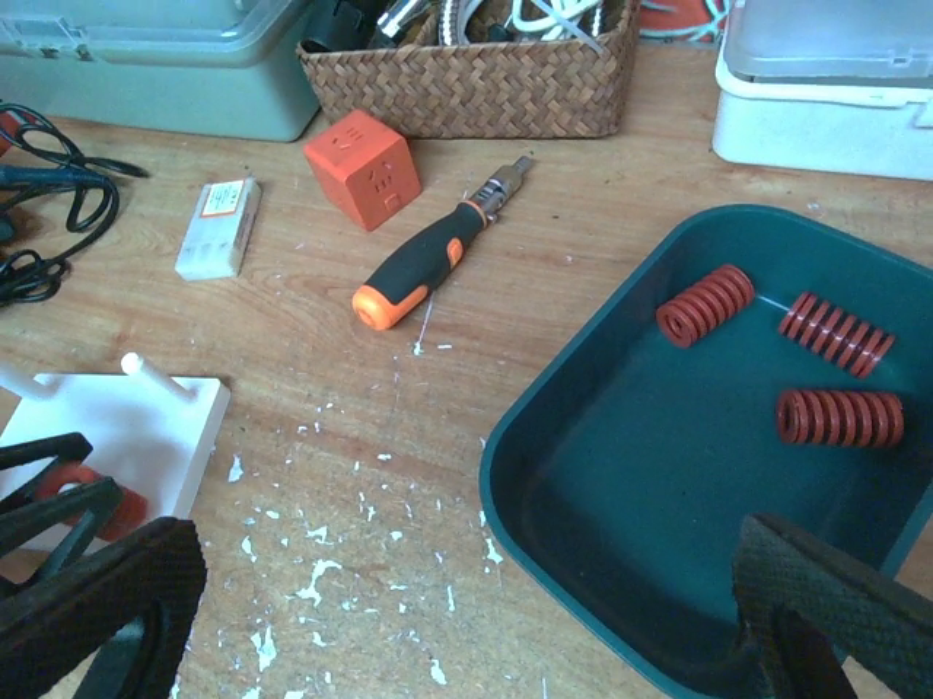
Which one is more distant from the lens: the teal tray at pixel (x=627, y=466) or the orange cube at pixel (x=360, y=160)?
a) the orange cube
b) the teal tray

a)

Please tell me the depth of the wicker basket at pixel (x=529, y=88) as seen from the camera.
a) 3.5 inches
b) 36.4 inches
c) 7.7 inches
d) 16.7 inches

d)

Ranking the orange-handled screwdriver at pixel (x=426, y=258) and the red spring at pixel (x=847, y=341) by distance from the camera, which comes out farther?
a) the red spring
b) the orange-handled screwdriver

b)

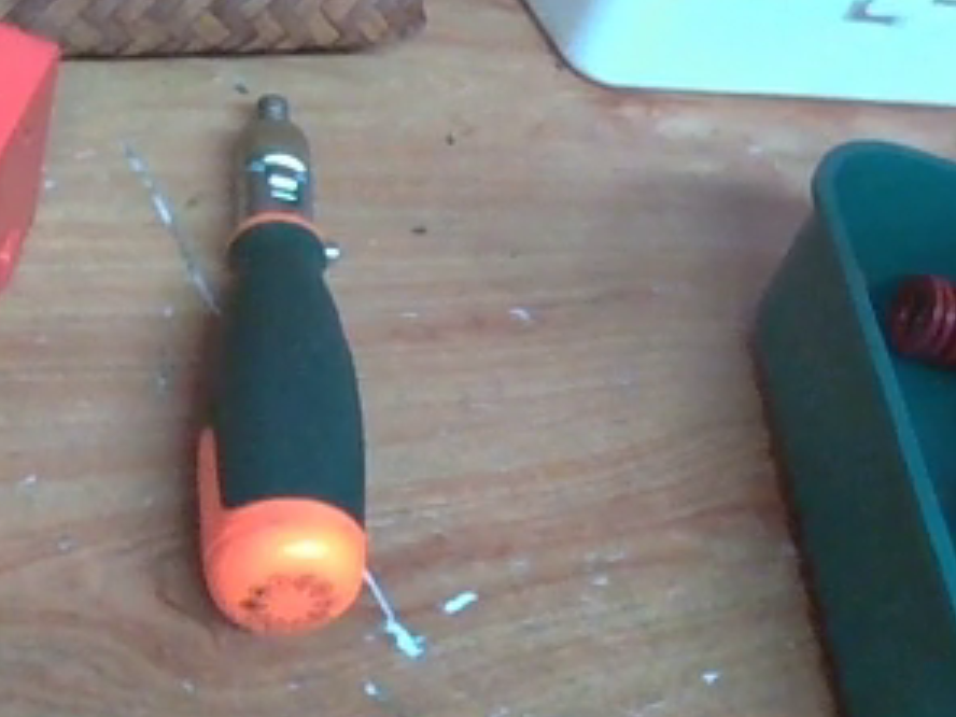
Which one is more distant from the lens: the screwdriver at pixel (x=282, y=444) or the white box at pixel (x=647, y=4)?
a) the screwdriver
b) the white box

b)

